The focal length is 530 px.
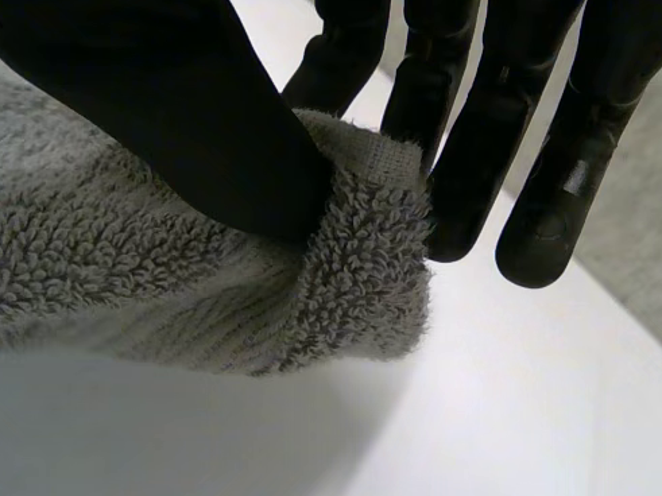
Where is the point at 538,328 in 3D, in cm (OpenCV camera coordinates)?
(15.5, 6.0, 38.5)

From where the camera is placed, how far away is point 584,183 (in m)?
0.114

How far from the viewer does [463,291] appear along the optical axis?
1.168 feet

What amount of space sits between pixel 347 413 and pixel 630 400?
0.966 feet

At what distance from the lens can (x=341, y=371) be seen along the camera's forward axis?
0.239 m

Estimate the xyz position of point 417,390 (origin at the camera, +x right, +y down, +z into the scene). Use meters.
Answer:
(0.043, 0.070, 0.258)

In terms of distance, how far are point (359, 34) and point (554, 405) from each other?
0.881ft

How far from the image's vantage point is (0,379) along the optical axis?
157mm

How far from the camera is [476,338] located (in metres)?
0.322

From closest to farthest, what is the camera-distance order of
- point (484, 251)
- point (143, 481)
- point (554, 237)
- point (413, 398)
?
1. point (554, 237)
2. point (143, 481)
3. point (413, 398)
4. point (484, 251)

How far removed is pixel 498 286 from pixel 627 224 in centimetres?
24.2

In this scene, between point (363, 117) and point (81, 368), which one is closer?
point (81, 368)

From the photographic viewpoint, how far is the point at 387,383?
0.822 feet

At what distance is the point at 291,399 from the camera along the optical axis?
0.214m

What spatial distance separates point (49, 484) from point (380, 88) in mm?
498

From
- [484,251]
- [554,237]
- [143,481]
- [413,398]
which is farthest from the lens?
[484,251]

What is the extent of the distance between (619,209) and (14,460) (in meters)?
0.563

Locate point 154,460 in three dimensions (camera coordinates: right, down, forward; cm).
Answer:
(-5.6, 6.7, 16.8)

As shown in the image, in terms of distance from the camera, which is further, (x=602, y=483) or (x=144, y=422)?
(x=602, y=483)

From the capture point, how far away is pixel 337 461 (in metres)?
0.205

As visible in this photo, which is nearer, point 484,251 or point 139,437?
point 139,437

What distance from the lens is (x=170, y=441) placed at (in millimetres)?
175

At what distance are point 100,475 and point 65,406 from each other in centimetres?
2.3
